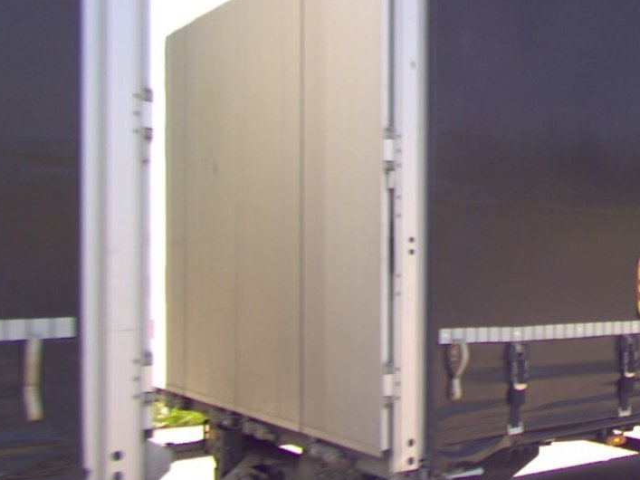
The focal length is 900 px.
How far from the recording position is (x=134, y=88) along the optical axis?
487 cm

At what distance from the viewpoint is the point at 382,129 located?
13.3 feet

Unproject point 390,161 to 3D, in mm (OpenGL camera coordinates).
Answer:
(313, 328, -3964)

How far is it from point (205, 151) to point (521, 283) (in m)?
1.50

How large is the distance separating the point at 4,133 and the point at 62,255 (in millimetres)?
1793

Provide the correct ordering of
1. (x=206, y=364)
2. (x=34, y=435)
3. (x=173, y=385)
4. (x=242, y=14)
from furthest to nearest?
1. (x=34, y=435)
2. (x=173, y=385)
3. (x=206, y=364)
4. (x=242, y=14)

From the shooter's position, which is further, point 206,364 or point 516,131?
point 206,364

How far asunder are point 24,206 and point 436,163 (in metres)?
9.98

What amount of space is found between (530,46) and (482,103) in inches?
11.6

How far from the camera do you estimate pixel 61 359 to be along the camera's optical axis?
8.89m

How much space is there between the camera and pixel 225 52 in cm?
387

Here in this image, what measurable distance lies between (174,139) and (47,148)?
27.0 feet

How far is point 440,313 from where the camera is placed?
359 centimetres

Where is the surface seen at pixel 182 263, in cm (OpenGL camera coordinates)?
(-59, -10, -429)

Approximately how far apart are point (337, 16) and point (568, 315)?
131cm

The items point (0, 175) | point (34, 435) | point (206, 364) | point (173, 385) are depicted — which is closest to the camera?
point (206, 364)

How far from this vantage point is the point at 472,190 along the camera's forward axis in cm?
342

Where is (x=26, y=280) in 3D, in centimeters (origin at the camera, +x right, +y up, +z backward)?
(-329, -46, -1149)

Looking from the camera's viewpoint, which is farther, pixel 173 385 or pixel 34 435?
pixel 34 435

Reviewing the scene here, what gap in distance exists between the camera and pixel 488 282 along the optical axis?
132 inches

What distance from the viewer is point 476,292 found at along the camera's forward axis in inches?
133

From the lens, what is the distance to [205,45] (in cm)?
408

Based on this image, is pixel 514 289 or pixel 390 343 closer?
pixel 514 289
